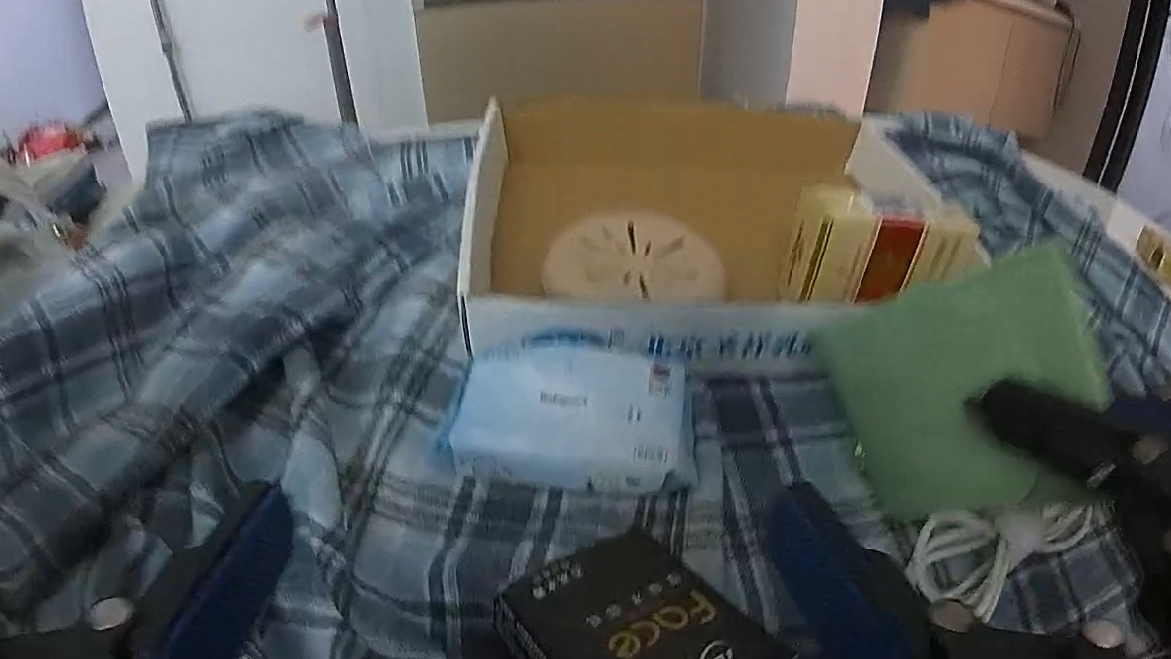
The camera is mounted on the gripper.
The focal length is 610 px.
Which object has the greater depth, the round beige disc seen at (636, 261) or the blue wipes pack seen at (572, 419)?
the round beige disc

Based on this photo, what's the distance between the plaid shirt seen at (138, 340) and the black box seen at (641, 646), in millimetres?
about 232 mm

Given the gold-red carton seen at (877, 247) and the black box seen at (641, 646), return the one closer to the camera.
the black box

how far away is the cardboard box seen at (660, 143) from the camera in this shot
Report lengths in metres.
about 0.353 m

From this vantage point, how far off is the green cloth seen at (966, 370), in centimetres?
about 14.7 cm

